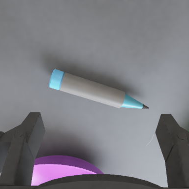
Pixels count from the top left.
- The bowl located at (x=60, y=171) and the marker located at (x=92, y=90): which of them is farther from the lens?
- the bowl
- Point (x=97, y=64) and point (x=109, y=120): which of them is farther from the lens?
- point (x=109, y=120)
- Point (x=96, y=55) and point (x=180, y=125): which of them is farther from the lens?
- point (x=180, y=125)
- Point (x=188, y=5) and point (x=96, y=63): which of them is farther from the lens?
- point (x=96, y=63)
- how far between the marker located at (x=92, y=90) and the bowl located at (x=60, y=171)
Use inches.
- roughly 6.5 inches
